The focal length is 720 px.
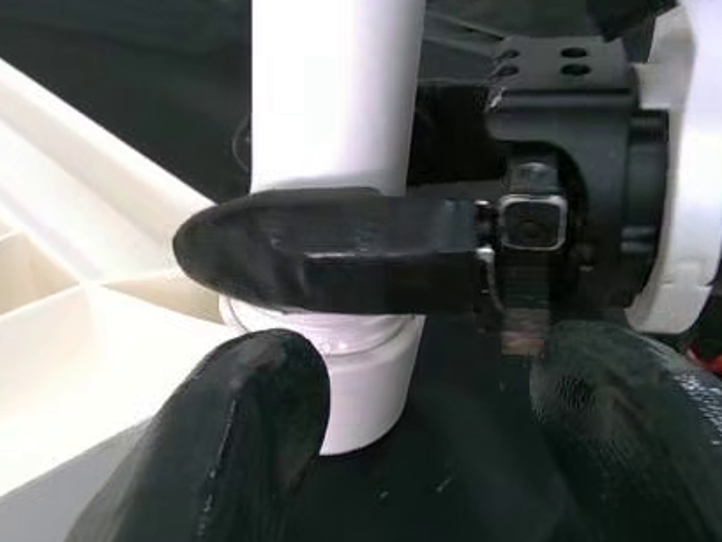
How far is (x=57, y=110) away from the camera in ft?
0.895

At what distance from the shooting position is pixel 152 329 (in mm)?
179

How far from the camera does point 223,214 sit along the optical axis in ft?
0.497

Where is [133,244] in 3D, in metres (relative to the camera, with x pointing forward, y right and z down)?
(0.229, -0.071, -0.009)

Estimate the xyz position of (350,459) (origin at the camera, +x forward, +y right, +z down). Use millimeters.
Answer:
(200, -3, 53)

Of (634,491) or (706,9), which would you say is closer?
(634,491)

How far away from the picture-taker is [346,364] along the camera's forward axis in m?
0.178

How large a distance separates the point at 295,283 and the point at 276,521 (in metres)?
0.067

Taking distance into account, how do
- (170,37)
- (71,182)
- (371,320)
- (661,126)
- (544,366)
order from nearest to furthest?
(544,366) < (661,126) < (371,320) < (71,182) < (170,37)

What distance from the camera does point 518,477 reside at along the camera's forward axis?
19.9 centimetres

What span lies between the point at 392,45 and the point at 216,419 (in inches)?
3.96

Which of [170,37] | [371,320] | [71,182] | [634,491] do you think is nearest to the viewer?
[634,491]

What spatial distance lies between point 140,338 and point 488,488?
101 mm

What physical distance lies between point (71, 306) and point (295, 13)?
0.297 feet

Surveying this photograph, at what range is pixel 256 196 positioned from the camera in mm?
151

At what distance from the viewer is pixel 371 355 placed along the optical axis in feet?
0.588

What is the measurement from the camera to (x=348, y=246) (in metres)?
0.139

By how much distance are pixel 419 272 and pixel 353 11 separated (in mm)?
52

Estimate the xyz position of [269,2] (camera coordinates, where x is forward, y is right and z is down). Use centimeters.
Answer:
(14.7, -1.8, -5.4)

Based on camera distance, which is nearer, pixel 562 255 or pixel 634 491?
pixel 634 491

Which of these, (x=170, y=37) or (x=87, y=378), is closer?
(x=87, y=378)

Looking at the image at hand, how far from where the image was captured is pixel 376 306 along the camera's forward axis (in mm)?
142

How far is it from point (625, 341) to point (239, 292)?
9.1 centimetres
